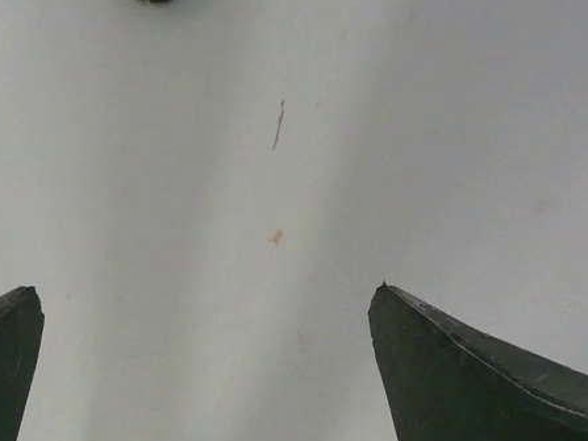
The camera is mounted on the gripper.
the point at (554, 383) camera range: 89 mm
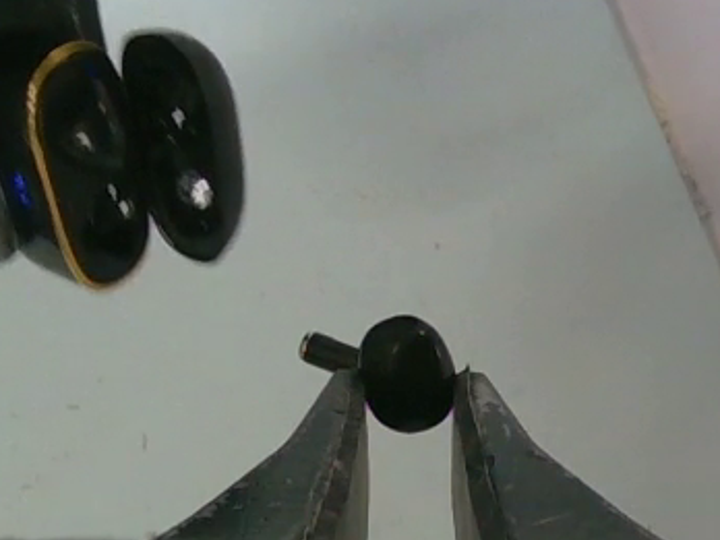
the point at (104, 443) camera range: 423 mm
